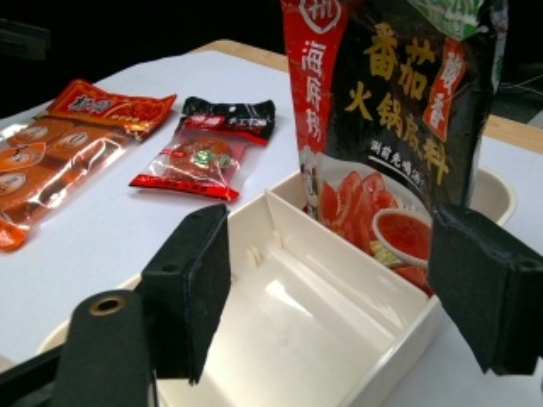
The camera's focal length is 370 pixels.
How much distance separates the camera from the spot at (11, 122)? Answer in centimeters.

52.7 centimetres, roughly.

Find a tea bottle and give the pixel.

I don't see any tea bottle in this image.

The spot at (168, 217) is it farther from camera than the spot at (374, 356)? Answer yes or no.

yes

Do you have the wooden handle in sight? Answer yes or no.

no

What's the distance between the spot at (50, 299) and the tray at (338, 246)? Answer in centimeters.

Close to 22.4 centimetres.

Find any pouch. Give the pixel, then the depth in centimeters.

(397, 102), 16.0 centimetres

